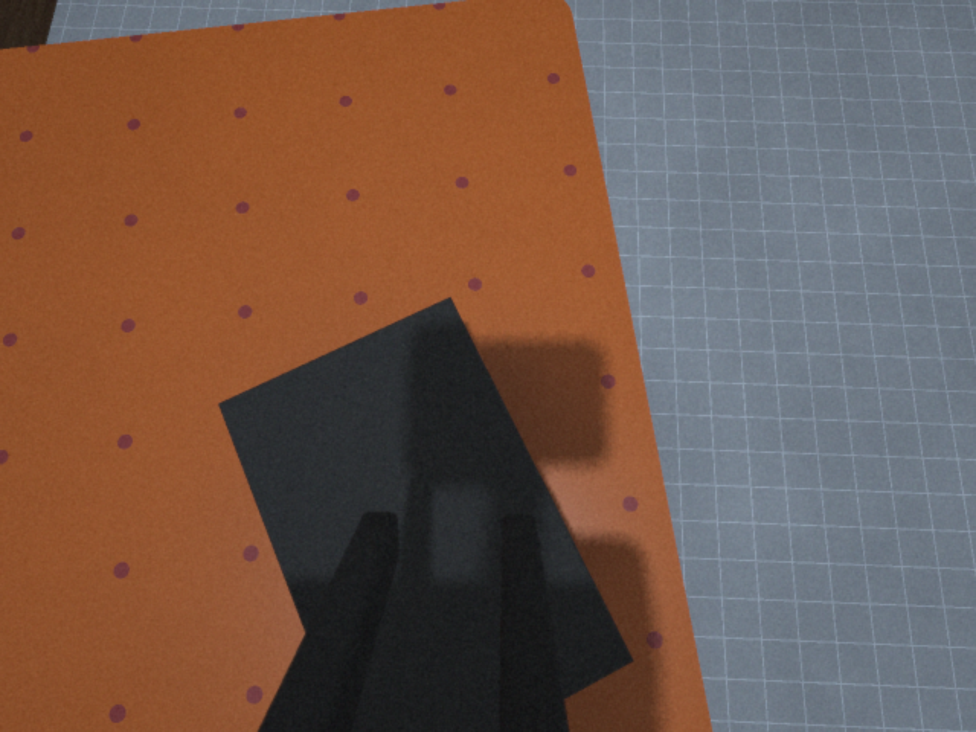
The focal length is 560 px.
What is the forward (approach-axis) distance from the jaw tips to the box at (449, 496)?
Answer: I'd say 43 millimetres.
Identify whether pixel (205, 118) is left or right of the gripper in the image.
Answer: Going by the photo, left.
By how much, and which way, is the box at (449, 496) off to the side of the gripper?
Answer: 5 millimetres left, more or less.
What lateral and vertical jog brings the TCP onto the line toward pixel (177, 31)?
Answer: Roughly 145 millimetres left and 127 millimetres up.
